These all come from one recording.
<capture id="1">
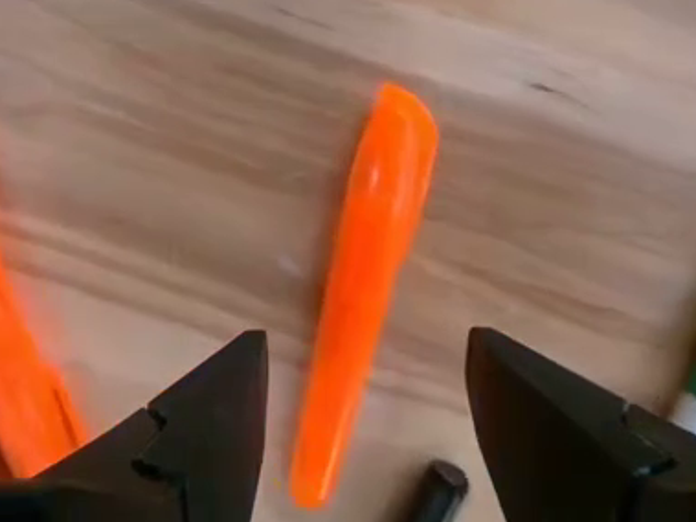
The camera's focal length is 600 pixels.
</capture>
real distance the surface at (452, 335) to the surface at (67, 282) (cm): 8
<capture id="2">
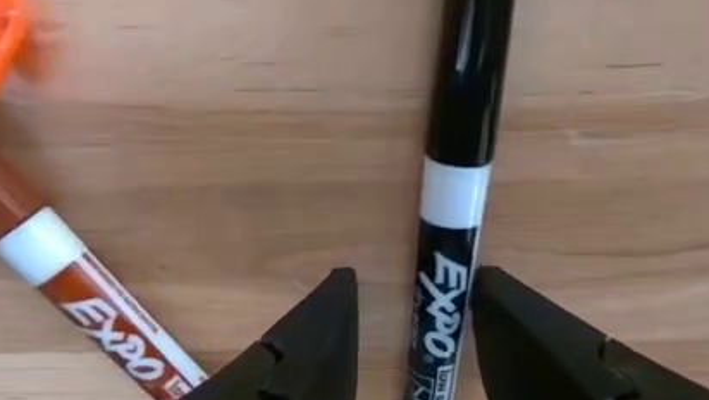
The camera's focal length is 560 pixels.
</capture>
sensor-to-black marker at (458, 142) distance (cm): 9
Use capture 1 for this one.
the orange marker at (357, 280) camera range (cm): 12
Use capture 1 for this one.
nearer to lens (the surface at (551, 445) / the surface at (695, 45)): surface at (551, 445)
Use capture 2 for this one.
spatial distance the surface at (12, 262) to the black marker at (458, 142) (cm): 8
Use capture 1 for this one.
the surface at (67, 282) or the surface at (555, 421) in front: surface at (555, 421)
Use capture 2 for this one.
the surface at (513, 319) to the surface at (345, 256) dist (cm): 4
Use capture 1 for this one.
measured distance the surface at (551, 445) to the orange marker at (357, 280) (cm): 5
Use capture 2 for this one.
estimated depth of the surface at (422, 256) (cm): 10
